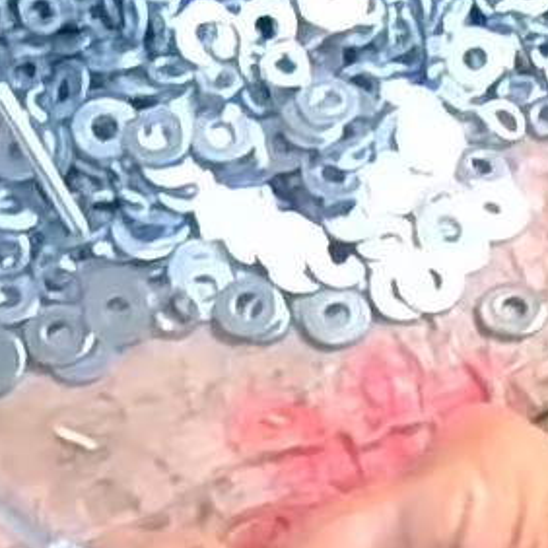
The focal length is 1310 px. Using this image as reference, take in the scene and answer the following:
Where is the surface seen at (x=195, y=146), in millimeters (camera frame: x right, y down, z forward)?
(-23, -37, 379)

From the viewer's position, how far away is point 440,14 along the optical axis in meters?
0.405

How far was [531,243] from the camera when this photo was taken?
14.94 inches

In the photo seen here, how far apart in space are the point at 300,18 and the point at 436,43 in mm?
45

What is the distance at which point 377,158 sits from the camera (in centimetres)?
38.5

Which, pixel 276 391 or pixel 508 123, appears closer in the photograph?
pixel 276 391

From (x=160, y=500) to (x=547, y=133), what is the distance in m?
0.165

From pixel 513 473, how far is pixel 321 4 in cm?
18.7

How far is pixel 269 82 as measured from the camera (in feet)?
1.267

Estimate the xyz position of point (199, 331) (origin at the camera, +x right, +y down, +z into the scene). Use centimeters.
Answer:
(-2.1, 1.6, 36.7)

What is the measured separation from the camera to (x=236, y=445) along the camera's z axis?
347mm

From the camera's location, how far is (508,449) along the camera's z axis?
254mm

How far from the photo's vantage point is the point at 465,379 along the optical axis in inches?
13.86

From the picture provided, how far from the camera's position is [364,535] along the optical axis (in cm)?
25.8

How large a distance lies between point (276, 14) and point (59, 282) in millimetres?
103

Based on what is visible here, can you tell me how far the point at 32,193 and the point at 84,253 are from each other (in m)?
0.025

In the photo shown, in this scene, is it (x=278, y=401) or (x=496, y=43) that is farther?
(x=496, y=43)

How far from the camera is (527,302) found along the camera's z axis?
1.198ft

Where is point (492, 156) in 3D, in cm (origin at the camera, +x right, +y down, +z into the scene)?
(6.7, -3.6, 39.6)

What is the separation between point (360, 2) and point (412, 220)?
7.0cm
